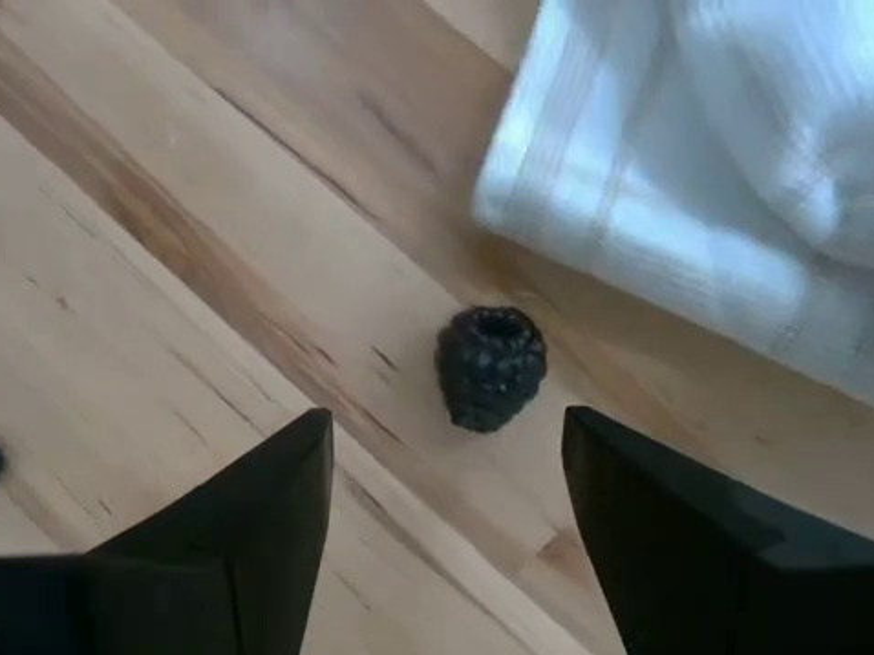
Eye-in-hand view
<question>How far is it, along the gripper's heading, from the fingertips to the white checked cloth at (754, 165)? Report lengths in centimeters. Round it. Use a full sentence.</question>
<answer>The white checked cloth at (754, 165) lies ahead of the gripper tips, along the gripper axis, by 1 cm.</answer>
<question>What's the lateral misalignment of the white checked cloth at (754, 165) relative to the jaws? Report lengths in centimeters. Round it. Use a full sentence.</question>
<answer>The off-center distance of the white checked cloth at (754, 165) from the gripper centerline is 5 cm to the right.</answer>
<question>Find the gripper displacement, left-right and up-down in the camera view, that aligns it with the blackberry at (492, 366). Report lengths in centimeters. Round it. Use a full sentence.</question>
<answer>For the TCP to aim directly at the blackberry at (492, 366), the required in-plane correction is 1 cm to the right and 1 cm up.</answer>
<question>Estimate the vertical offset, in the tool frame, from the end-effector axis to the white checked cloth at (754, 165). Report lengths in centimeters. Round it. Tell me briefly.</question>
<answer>You'd move 5 cm up.</answer>
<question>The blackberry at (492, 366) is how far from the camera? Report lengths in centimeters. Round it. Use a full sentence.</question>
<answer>The distance from the camera to the blackberry at (492, 366) is 11 cm.</answer>
